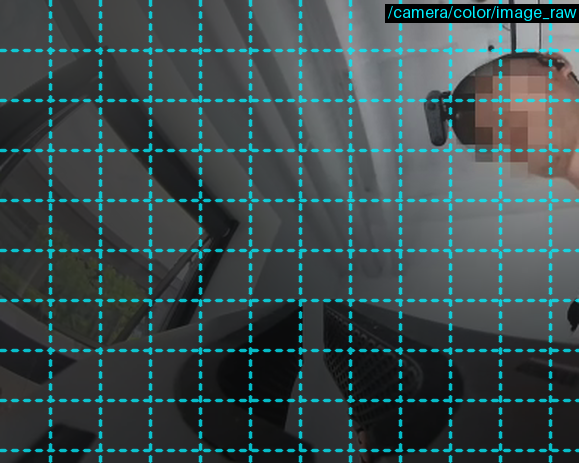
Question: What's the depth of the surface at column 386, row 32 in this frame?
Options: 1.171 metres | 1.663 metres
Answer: 1.171 metres

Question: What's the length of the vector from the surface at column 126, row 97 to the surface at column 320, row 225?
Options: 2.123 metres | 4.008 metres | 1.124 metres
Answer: 1.124 metres

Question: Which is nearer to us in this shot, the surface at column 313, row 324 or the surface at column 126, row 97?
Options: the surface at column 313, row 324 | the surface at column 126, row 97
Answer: the surface at column 126, row 97

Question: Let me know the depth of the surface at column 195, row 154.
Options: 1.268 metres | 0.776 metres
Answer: 0.776 metres

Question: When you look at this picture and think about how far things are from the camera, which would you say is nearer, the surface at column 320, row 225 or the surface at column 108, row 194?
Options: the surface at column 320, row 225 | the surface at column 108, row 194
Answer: the surface at column 108, row 194

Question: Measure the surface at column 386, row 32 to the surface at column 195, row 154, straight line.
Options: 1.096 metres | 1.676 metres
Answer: 1.676 metres

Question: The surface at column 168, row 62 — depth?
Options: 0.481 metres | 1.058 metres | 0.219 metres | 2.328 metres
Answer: 0.481 metres

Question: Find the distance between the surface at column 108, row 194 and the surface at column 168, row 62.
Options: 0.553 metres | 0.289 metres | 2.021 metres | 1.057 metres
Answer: 0.553 metres

